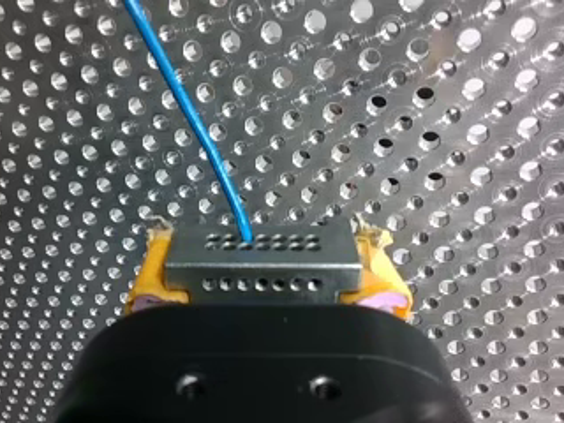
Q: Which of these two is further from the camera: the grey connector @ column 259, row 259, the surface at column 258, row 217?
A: surface at column 258, row 217
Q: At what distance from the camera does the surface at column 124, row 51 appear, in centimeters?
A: 25.9
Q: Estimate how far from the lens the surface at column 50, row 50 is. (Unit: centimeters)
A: 26.9
